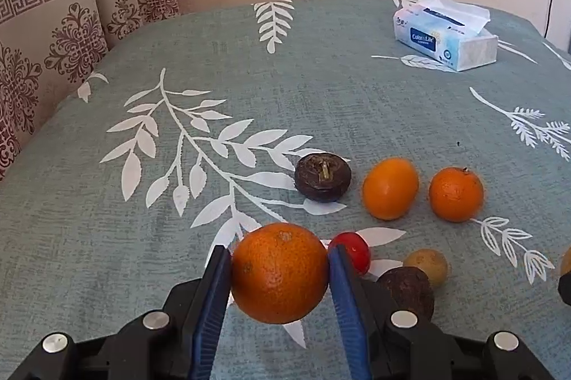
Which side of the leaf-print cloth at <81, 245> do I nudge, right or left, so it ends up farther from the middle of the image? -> right
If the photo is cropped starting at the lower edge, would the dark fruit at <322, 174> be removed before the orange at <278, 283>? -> no
